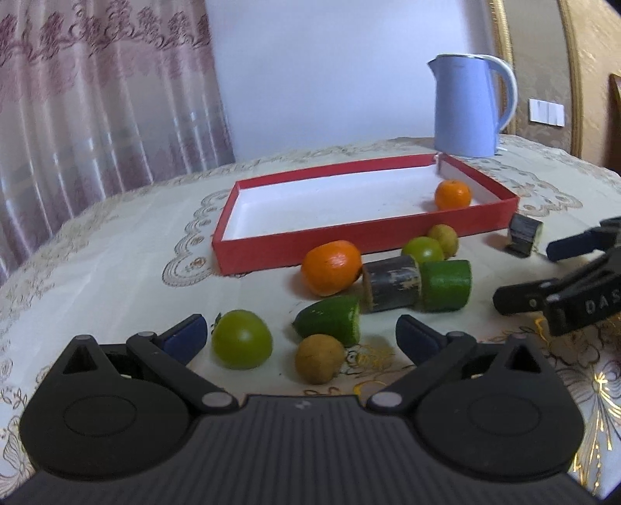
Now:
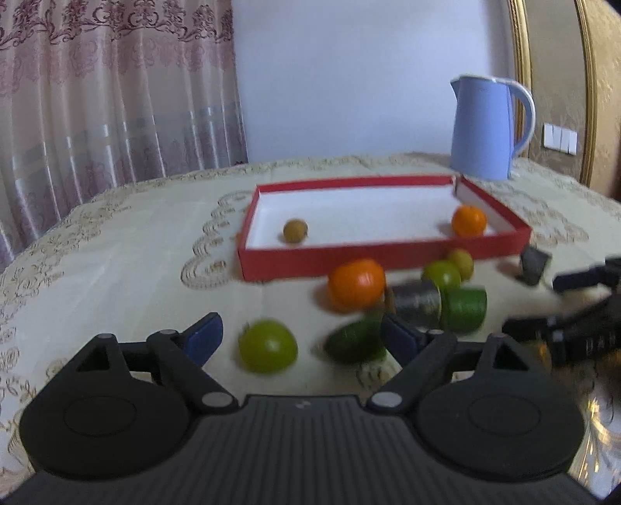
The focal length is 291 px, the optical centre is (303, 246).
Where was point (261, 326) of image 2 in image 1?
[233, 317]
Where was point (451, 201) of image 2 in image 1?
[434, 179]
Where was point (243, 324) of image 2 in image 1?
[216, 317]
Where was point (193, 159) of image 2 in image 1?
[180, 165]
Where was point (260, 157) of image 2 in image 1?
[245, 157]
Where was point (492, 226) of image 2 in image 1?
[477, 199]
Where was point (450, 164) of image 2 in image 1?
[434, 145]
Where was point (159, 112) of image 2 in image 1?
[142, 122]
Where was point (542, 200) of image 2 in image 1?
[531, 173]
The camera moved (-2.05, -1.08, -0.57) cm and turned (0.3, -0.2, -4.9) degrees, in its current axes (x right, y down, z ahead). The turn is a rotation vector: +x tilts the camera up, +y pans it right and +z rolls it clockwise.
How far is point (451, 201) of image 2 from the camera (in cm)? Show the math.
Match in image 1: (434, 179)
Lens distortion: too large to triangulate
Depth by eye ≈ 40.1 cm
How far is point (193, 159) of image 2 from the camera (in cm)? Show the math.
Match in image 1: (180, 165)
Lens distortion: too large to triangulate
Depth by eye ≈ 113.7 cm
